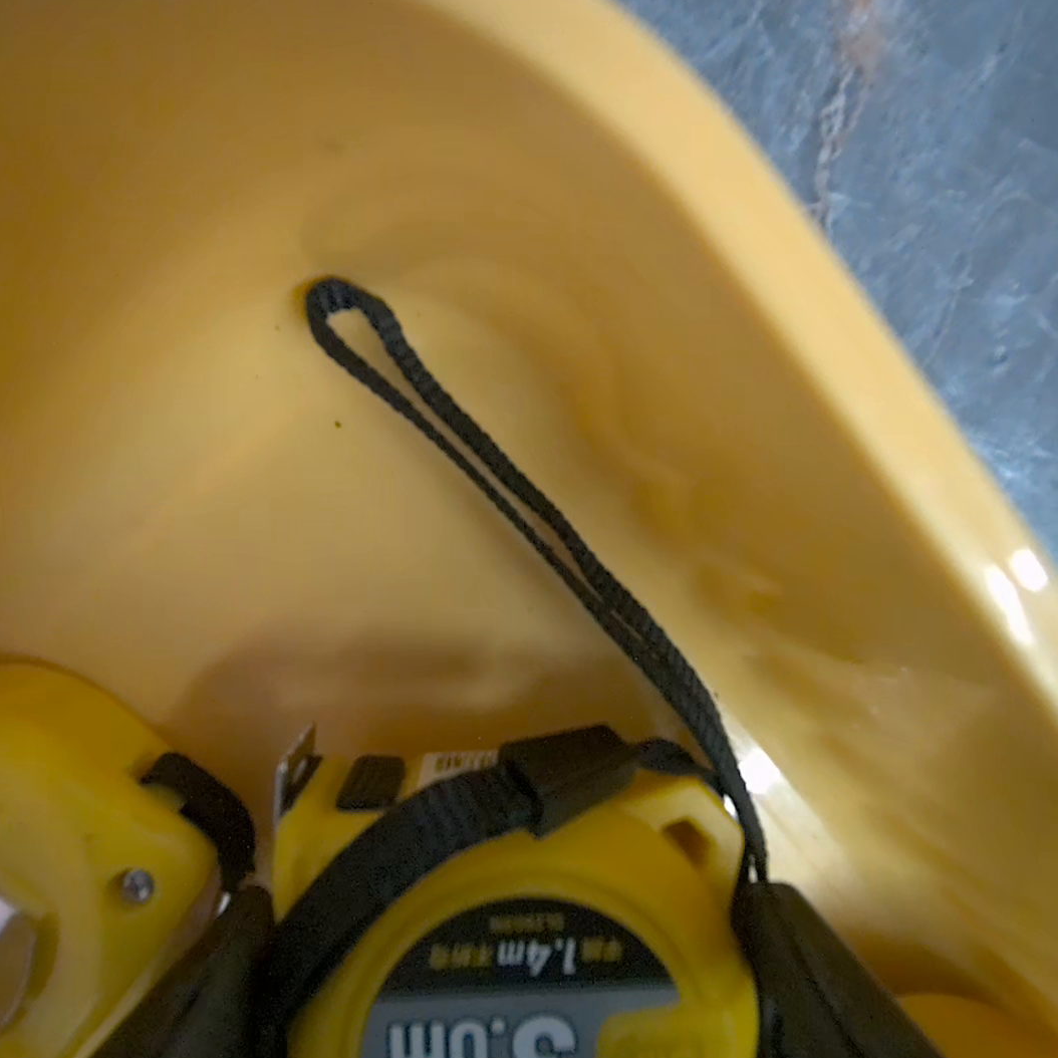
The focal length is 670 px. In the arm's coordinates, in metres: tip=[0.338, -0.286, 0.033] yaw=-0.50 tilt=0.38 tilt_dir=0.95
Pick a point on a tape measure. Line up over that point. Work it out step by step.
Tape measure: at (473, 1051)
Where the gripper would land: (507, 929)
Offset right in the image ≈ -0.004 m
Offset up in the image ≈ 0.000 m
Image right, in the arm's axes = (cos(yaw), sin(yaw)) = (cos(-0.50), sin(-0.50)) = (0.878, -0.479)
Image up, in the arm's axes = (-sin(yaw), cos(yaw)) = (0.479, 0.878)
Move = offset right * image right + offset up * image up = -0.004 * (0.878, -0.479) + 0.000 * (0.479, 0.878) = (-0.004, 0.002) m
Target = tip + move = (0.338, -0.286) + (-0.004, 0.002) = (0.334, -0.284) m
Distance to move = sqrt((-0.004)^2 + 0.002^2) = 0.004 m
Already lined up (within 0.02 m)? 0.004 < 0.02, so yes
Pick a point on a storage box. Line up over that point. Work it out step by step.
Storage box: at (834, 489)
Where the gripper would land: (507, 929)
Offset right in the image ≈ 0.024 m
Offset up in the image ≈ 0.058 m
Image right, in the arm's axes = (cos(yaw), sin(yaw)) = (cos(-0.50), sin(-0.50)) = (0.878, -0.479)
Image up, in the arm's axes = (-sin(yaw), cos(yaw)) = (0.479, 0.878)
Move = offset right * image right + offset up * image up = 0.024 * (0.878, -0.479) + 0.058 * (0.479, 0.878) = (0.049, 0.039) m
Target = tip + move = (0.338, -0.286) + (0.049, 0.039) = (0.387, -0.247) m
Distance to move = sqrt(0.049^2 + 0.039^2) = 0.063 m
Already lined up (within 0.02 m)? 0.063 >= 0.02, so no
